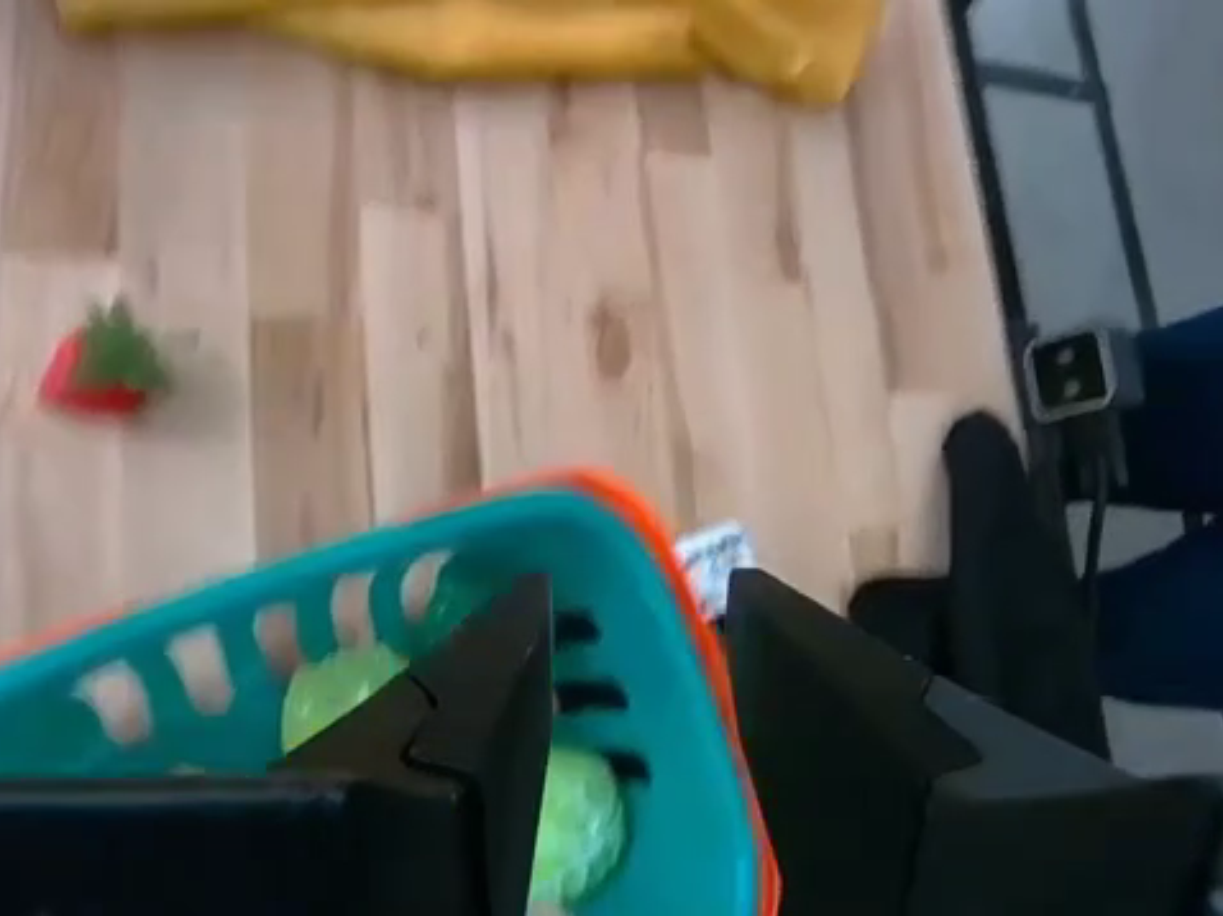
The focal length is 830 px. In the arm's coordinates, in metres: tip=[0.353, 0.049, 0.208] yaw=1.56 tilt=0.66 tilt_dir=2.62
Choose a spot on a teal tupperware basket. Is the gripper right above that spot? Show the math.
Teal tupperware basket: at (149, 699)
Spot straight below the gripper: (397, 637)
Offset right in the image: about -0.083 m
Offset up in the image: about -0.021 m
Image right, in the arm's axes = (cos(yaw), sin(yaw)) = (cos(1.56), sin(1.56)) = (0.011, 1.000)
Image up, in the arm's axes = (-sin(yaw), cos(yaw)) = (-1.000, 0.011)
Move = offset right * image right + offset up * image up = -0.083 * (0.011, 1.000) + (-0.021) * (-1.000, 0.011) = (0.020, -0.083) m
Target = tip + move = (0.353, 0.049) + (0.020, -0.083) = (0.373, -0.034) m
Length of the move = sqrt(0.020^2 + (-0.083)^2) = 0.085 m
Lined up (within 0.02 m)? 0.085 >= 0.02, so no
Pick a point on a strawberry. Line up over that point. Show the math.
Strawberry: at (103, 374)
Spot straight below the gripper: (397, 637)
Offset right in the image: about -0.103 m
Offset up in the image: about 0.083 m
Image right, in the arm's axes = (cos(yaw), sin(yaw)) = (cos(1.56), sin(1.56)) = (0.011, 1.000)
Image up, in the arm's axes = (-sin(yaw), cos(yaw)) = (-1.000, 0.011)
Move = offset right * image right + offset up * image up = -0.103 * (0.011, 1.000) + 0.083 * (-1.000, 0.011) = (-0.084, -0.102) m
Target = tip + move = (0.353, 0.049) + (-0.084, -0.102) = (0.269, -0.053) m
Length of the move = sqrt((-0.084)^2 + (-0.102)^2) = 0.132 m
Lined up to begin with (within 0.02 m)? 0.132 >= 0.02, so no
